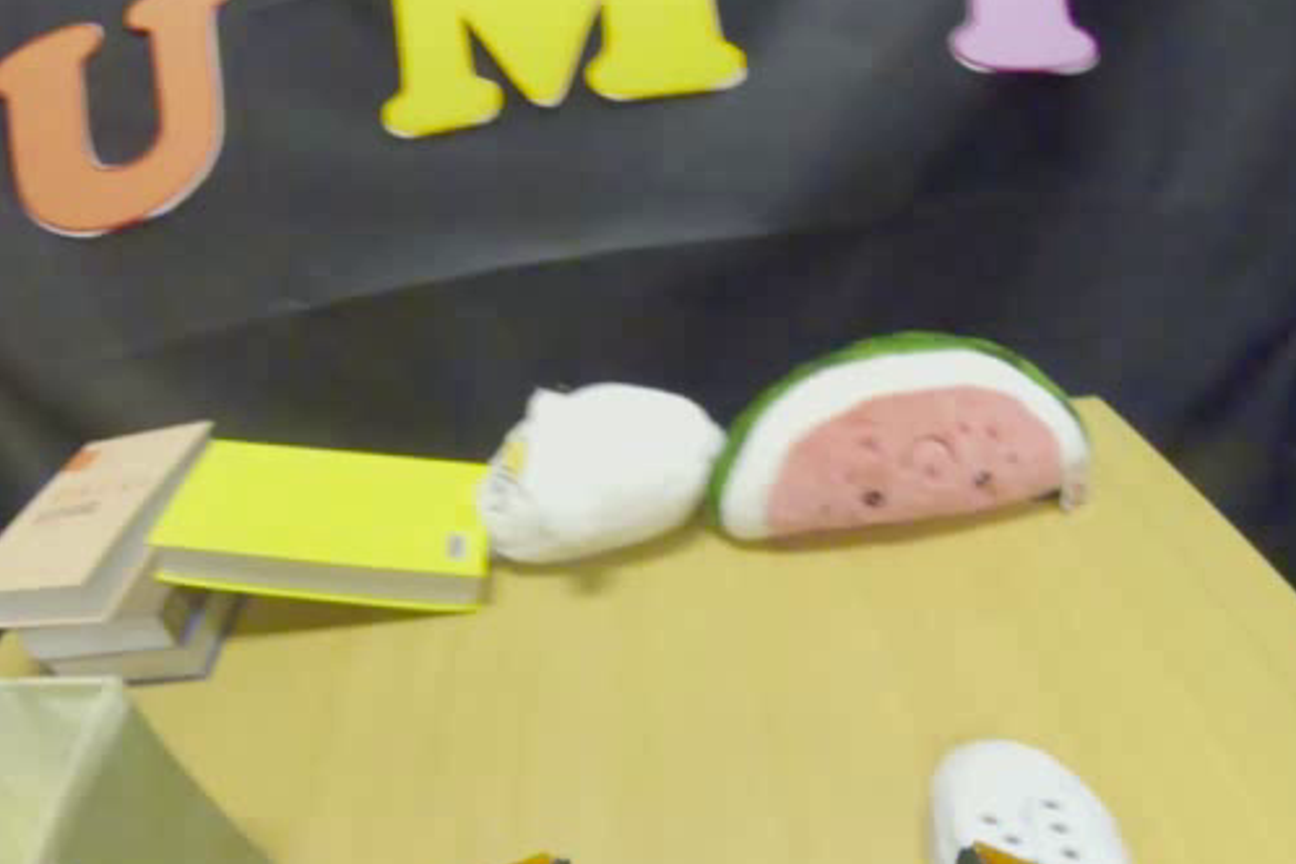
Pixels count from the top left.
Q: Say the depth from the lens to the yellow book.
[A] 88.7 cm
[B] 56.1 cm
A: B
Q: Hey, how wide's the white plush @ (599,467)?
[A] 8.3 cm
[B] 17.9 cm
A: B
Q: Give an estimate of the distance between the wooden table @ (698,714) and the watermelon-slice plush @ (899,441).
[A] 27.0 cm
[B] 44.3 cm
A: A
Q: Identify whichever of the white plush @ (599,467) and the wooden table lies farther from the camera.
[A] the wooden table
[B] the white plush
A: B
